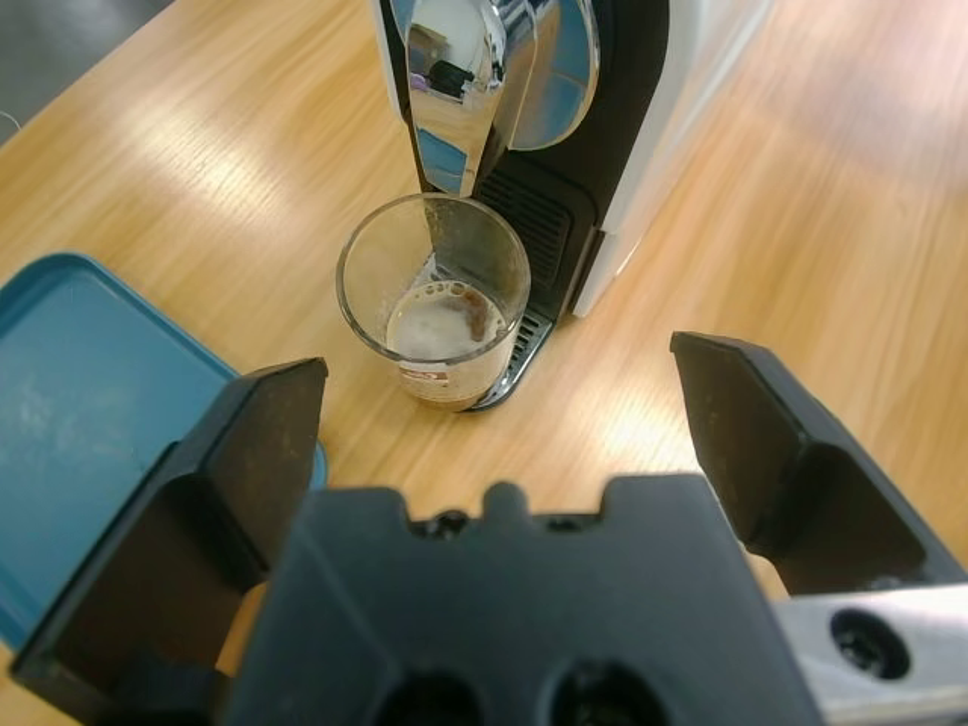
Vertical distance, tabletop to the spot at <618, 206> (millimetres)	126
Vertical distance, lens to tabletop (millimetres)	257
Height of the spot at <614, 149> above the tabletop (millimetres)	148
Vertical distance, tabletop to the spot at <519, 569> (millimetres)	205
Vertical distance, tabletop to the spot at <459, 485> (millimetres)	0
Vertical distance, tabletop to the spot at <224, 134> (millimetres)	0
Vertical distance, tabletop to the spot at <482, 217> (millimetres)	106
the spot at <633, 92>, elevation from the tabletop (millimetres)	167
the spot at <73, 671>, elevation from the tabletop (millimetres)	196
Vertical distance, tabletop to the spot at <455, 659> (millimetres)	210
